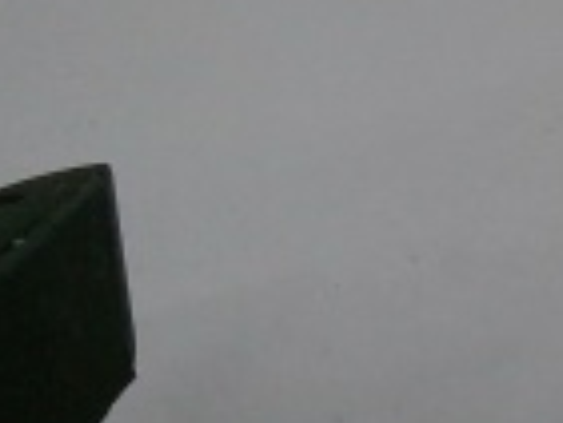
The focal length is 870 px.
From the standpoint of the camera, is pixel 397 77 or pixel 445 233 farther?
pixel 397 77

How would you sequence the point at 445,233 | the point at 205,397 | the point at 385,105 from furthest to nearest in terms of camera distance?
1. the point at 385,105
2. the point at 445,233
3. the point at 205,397

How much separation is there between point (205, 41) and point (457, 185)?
0.225ft

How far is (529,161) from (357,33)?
0.06 m

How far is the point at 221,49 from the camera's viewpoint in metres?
0.21

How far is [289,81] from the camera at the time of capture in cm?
20.2

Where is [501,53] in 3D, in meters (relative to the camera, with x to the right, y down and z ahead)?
(0.056, -0.040, 0.213)

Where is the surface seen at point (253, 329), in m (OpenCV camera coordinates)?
(-0.004, 0.021, 0.161)

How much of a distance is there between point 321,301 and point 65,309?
87mm

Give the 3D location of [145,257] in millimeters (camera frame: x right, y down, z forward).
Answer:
(-24, 8, 171)

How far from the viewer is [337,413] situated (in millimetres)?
151

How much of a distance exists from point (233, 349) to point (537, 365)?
0.182ft

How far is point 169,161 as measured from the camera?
18.6 cm

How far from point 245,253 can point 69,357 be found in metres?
0.09

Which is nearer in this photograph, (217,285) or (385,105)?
(217,285)

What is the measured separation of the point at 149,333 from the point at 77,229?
0.08 metres

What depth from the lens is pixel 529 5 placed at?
225mm

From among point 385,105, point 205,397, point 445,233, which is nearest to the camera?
point 205,397

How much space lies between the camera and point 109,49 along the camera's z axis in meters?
0.20

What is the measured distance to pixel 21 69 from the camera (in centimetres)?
20.0

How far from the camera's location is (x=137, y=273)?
169mm

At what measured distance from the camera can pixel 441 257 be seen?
0.17m
